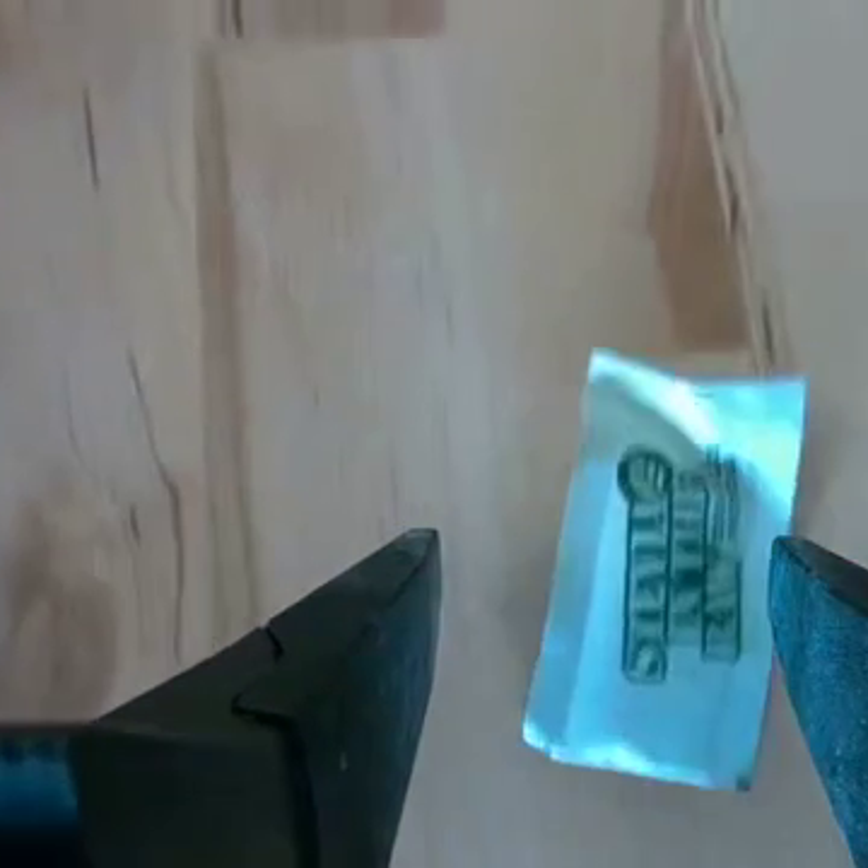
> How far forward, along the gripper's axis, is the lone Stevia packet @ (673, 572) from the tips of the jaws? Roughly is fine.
8 mm
